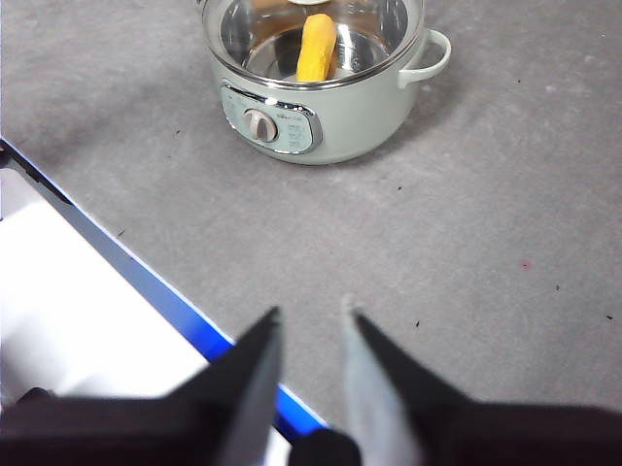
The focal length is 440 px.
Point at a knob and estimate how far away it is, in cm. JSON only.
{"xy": [262, 128], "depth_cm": 47.6}
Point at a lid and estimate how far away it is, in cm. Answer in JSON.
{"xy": [254, 34], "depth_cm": 55.7}
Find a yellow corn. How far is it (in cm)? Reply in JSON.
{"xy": [318, 31], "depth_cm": 53.4}
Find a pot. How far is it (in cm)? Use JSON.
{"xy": [331, 120], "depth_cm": 46.1}
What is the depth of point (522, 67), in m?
0.60
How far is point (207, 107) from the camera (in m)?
0.59
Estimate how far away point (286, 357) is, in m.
0.43
